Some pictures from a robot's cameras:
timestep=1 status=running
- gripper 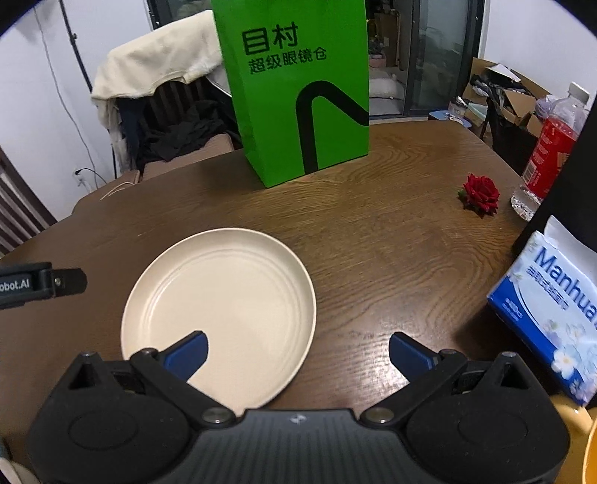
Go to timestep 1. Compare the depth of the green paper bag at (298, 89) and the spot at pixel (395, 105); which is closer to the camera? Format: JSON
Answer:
{"estimate": "green paper bag at (298, 89)"}
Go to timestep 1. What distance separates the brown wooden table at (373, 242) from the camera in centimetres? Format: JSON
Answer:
{"estimate_cm": 29.6}
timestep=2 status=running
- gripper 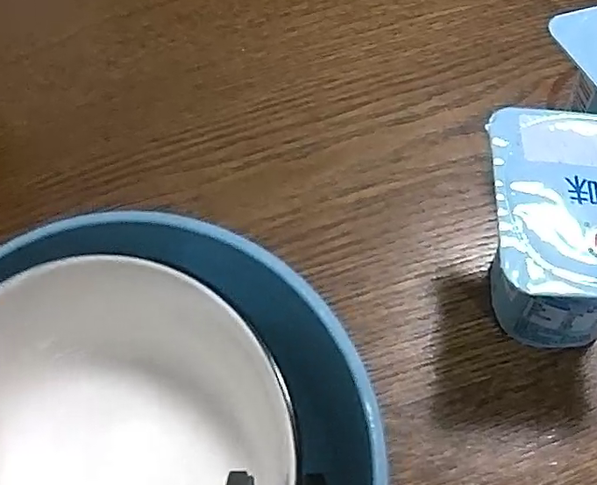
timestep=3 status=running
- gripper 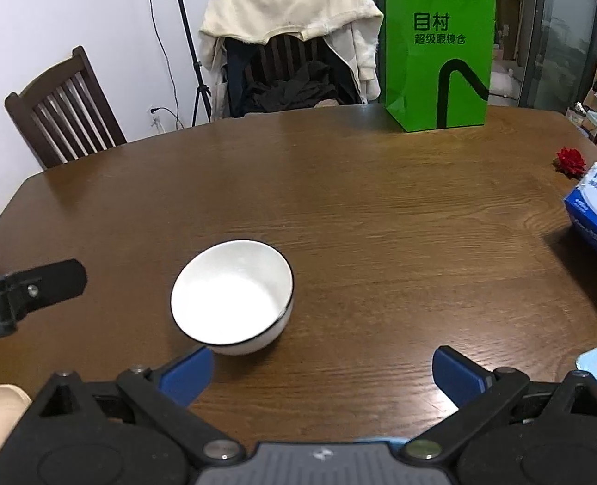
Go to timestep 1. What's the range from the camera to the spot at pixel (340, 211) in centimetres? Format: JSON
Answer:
{"estimate_cm": 32.5}
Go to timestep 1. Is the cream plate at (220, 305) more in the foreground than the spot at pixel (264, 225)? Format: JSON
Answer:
{"estimate": true}
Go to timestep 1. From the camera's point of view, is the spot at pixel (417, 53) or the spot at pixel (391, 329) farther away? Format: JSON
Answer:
{"estimate": "spot at pixel (417, 53)"}
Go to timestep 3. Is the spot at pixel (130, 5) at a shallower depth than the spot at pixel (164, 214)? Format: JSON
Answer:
{"estimate": false}
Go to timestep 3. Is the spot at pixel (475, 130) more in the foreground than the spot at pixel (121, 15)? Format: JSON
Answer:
{"estimate": true}
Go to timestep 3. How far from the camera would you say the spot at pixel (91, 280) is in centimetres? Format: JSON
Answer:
{"estimate_cm": 41.0}
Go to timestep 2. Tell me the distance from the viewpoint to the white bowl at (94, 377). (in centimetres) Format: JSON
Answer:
{"estimate_cm": 16.3}
